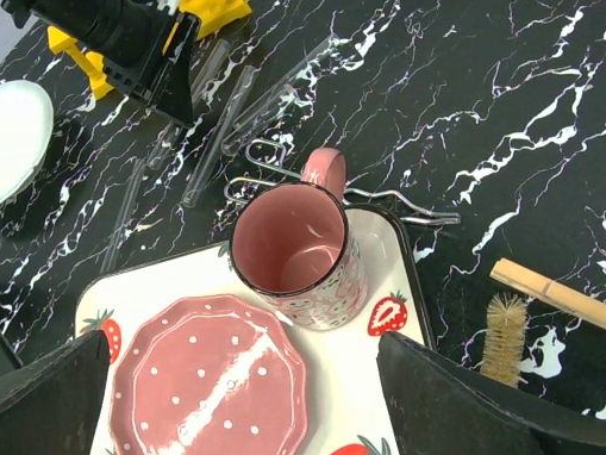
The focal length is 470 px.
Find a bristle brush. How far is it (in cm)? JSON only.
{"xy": [506, 313], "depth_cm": 35.2}
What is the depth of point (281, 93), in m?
0.521
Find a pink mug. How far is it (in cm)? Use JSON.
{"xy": [294, 248], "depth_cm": 42.7}
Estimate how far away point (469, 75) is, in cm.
44.6
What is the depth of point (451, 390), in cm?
9.6
